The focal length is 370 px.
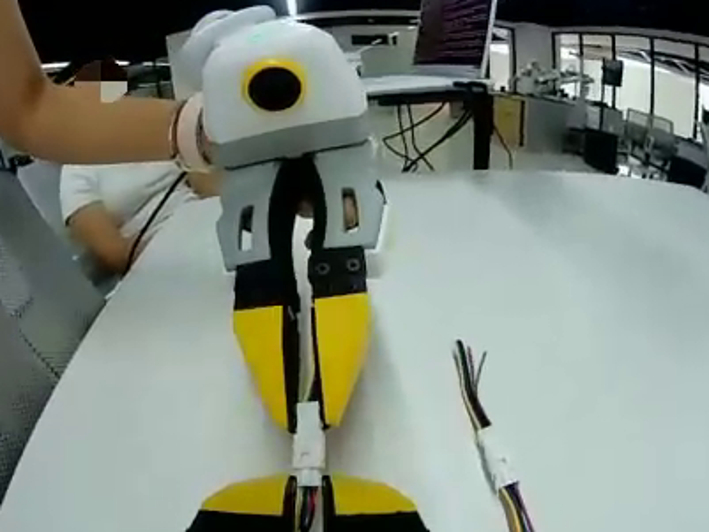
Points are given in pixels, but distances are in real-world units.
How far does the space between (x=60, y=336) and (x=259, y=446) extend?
0.206 meters

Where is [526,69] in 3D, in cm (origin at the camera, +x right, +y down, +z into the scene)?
(242.8, -274.9, 428.8)

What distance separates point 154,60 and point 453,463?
622.7 cm

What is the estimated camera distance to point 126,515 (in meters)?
0.121

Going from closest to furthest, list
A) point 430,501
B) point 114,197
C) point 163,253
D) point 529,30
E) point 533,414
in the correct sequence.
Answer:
point 430,501 < point 533,414 < point 163,253 < point 114,197 < point 529,30

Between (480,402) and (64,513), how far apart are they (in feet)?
0.743

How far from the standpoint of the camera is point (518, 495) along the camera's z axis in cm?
12.5

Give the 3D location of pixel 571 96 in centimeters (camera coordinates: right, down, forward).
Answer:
(306.8, -241.9, 419.0)

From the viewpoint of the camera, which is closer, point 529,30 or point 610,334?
point 610,334

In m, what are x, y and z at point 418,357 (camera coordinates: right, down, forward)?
(0.039, 0.054, 0.218)

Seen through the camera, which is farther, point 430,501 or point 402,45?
point 402,45

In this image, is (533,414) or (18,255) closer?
(533,414)

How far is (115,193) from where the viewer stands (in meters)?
0.715

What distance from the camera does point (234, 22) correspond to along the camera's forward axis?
15.5cm

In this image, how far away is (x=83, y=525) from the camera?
0.110 m

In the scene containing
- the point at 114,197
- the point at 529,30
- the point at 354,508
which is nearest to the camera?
the point at 354,508

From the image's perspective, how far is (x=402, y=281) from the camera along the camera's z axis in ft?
0.966

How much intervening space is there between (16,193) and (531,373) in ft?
1.395

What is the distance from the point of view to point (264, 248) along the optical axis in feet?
0.514

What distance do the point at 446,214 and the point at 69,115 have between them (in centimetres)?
39.6

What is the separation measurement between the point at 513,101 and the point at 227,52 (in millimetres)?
4996

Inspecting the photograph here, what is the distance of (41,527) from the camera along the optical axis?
4.02 inches

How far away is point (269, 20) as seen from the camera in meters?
0.167
